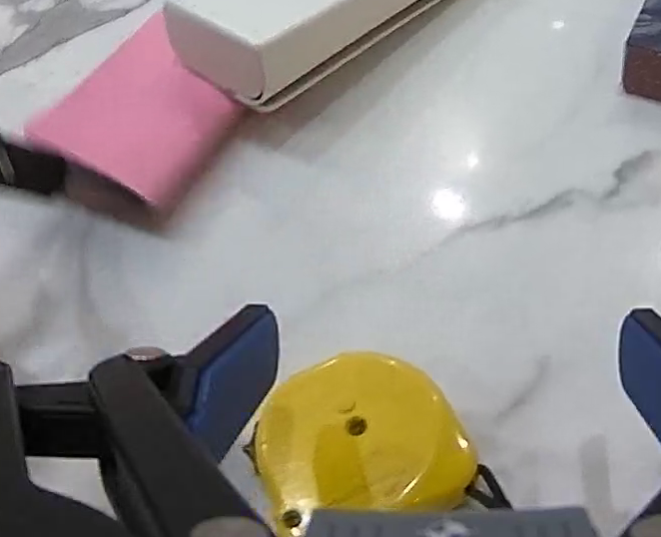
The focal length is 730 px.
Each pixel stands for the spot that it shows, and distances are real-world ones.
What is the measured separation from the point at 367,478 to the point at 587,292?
92mm

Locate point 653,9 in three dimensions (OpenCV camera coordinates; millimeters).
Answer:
(126, -99, 257)

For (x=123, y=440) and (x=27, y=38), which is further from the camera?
(x=27, y=38)

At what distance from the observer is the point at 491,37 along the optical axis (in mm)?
300

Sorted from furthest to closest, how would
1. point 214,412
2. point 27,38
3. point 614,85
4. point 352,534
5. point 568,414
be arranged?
point 27,38
point 614,85
point 568,414
point 214,412
point 352,534

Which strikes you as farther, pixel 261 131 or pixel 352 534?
pixel 261 131

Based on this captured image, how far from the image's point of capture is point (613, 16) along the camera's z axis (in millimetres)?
295

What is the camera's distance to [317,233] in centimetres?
25.1

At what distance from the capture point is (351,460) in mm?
175

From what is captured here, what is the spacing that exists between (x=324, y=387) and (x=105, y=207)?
137mm

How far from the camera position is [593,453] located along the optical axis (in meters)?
0.185

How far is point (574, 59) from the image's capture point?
0.926 ft

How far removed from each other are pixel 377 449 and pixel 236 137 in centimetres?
15.5

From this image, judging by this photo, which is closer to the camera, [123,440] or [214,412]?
[123,440]

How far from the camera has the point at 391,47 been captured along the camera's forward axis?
30.6 centimetres

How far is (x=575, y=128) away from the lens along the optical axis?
10.19 inches

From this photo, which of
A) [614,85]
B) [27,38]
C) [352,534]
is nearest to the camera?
[352,534]

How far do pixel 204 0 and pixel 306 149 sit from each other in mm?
70

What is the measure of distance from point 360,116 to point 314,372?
13.2 centimetres

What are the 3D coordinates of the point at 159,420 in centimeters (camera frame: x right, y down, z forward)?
(-1.9, 1.7, 8.0)

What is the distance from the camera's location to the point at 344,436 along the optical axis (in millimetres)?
178

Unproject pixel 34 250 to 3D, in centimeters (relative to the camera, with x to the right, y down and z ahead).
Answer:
(-11.4, -0.3, 27.0)
